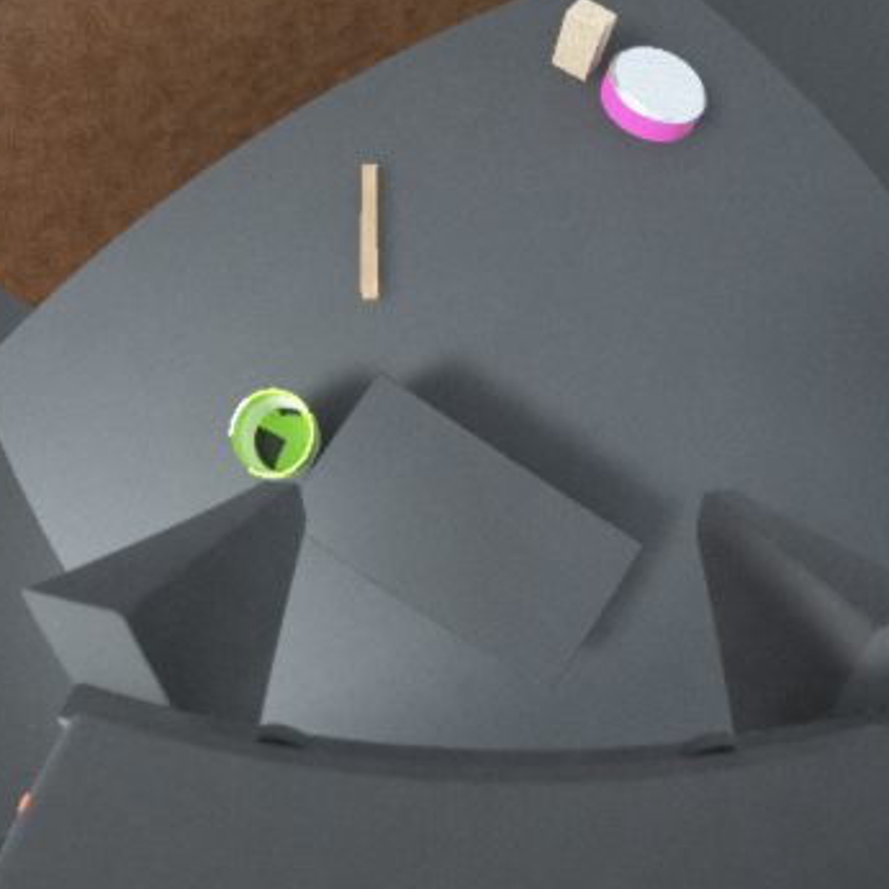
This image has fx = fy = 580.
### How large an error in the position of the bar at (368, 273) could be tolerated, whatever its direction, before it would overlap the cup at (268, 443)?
Around 8.5 centimetres.

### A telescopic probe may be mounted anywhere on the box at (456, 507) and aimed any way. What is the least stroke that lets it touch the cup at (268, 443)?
Around 0.6 centimetres.

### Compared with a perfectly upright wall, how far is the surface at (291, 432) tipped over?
Around 89°.

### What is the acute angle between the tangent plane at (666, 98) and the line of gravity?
Around 90°.

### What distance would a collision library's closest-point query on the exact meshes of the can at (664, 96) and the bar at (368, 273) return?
Around 19.4 centimetres.

